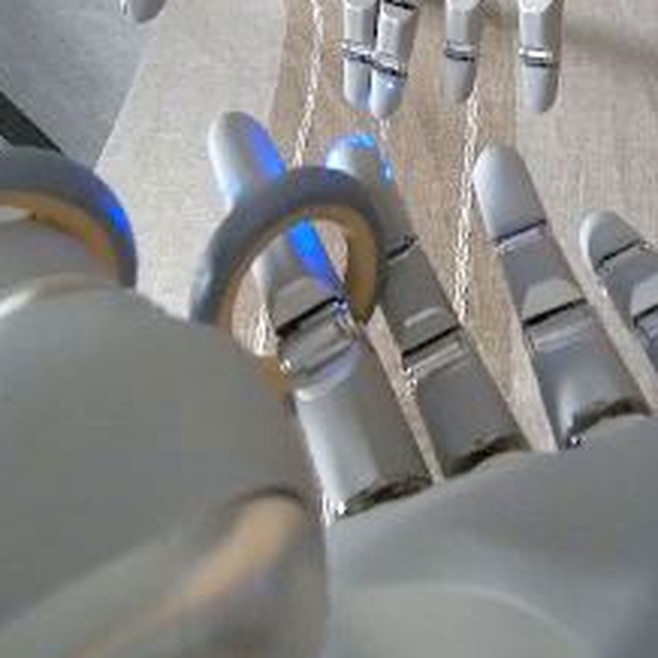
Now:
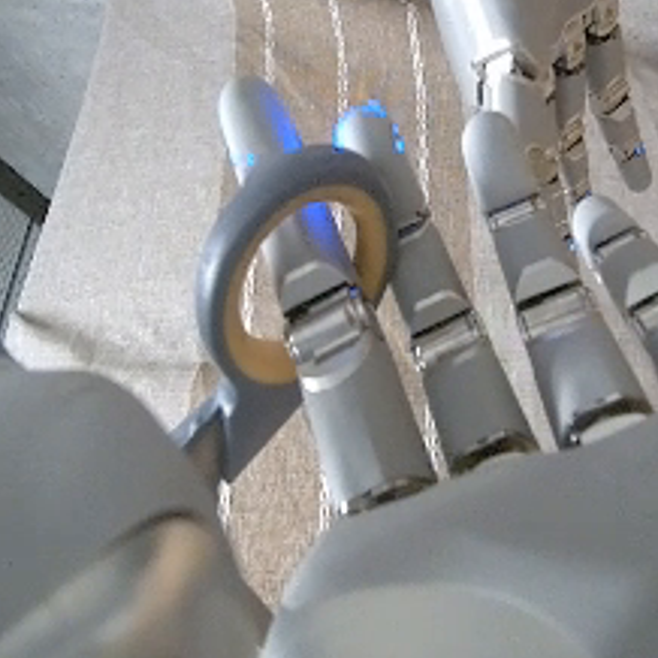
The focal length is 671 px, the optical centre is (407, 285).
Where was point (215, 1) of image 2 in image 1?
[267, 5]
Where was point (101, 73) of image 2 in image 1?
[145, 74]
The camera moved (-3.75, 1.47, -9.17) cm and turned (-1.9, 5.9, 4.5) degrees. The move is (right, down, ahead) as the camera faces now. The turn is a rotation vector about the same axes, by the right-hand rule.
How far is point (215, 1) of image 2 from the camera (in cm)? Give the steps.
Same point in image 1: (267, 5)
Lens distortion: small, but non-square pixels can throw off triangulation
Estimated depth ≈ 102.9 cm
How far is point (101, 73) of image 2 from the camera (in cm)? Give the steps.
Same point in image 1: (145, 74)
Lens distortion: small, but non-square pixels can throw off triangulation
Estimated depth ≈ 100.8 cm
